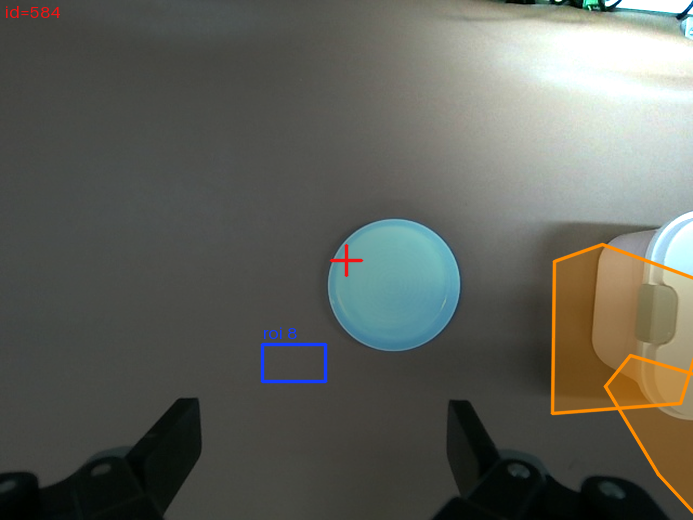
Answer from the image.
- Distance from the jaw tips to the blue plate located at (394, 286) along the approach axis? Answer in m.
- 0.441 meters.
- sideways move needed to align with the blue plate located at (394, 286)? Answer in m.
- Right 0.074 meters.
